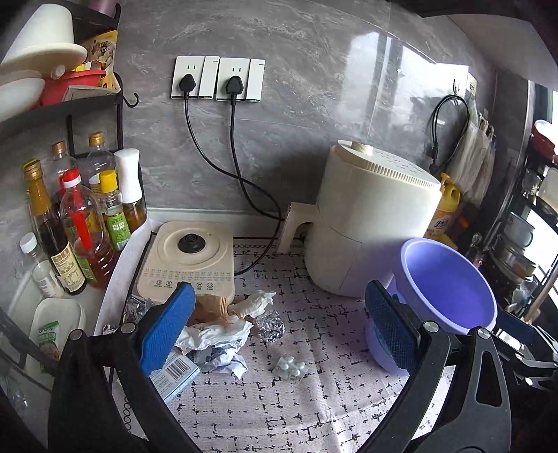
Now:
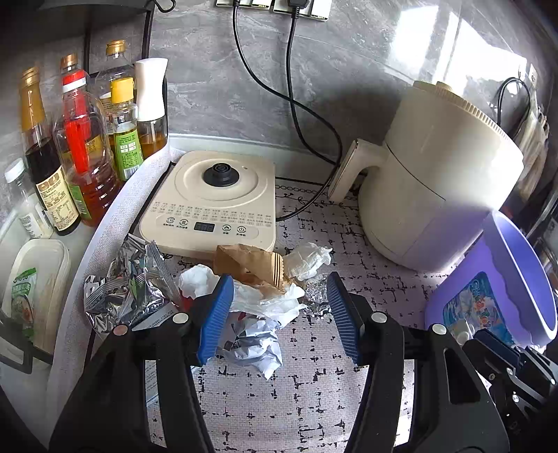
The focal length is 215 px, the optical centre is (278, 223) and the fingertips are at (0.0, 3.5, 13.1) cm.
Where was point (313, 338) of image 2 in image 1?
[269, 356]
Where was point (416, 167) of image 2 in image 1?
[334, 221]
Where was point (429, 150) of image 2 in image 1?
[342, 207]
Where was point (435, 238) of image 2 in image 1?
[361, 273]
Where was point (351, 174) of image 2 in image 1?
[290, 230]
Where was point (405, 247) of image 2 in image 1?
[338, 283]
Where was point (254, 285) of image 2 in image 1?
[215, 320]
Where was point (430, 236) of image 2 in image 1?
[356, 272]
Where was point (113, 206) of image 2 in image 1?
[115, 273]
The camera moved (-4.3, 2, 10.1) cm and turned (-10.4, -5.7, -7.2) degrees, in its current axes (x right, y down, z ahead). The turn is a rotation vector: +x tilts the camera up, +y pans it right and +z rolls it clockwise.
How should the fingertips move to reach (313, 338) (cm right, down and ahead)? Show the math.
Match in image 1: (269, 356)
Lens distortion: too large to triangulate
Depth by eye ≈ 20.0 cm
Right of the camera ≈ 3.7 cm
Down from the camera ≈ 12.0 cm
Offset = (right, down, depth) - fingertips = (3.7, 12.0, 20.0) - (0.0, 3.5, 13.1) = (3.7, 8.5, 6.9) cm
Between the fingers? no
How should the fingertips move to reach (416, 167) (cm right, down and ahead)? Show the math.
Match in image 1: (334, 221)
Lens distortion: too large to triangulate
Depth by eye ≈ 21.5 cm
Right of the camera ≈ 16.7 cm
Down from the camera ≈ -6.8 cm
Offset = (right, down, depth) - fingertips = (16.7, -6.8, 21.5) - (0.0, 3.5, 13.1) = (16.7, -10.3, 8.4) cm
Between the fingers? no
